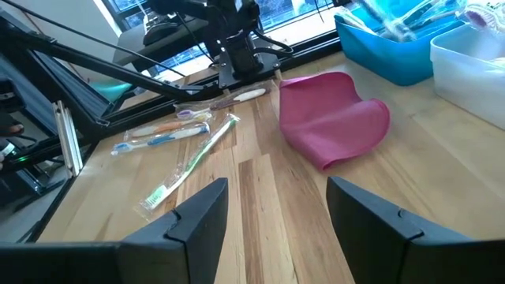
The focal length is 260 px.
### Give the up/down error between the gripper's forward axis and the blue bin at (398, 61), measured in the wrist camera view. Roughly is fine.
36 mm up

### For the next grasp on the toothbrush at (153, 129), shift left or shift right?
Left

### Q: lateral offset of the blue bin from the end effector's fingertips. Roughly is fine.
172 mm to the right

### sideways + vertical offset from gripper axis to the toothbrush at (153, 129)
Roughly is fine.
216 mm to the left, 99 mm down

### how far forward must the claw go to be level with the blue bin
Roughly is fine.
Roughly 252 mm

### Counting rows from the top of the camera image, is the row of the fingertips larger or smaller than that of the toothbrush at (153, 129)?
Larger

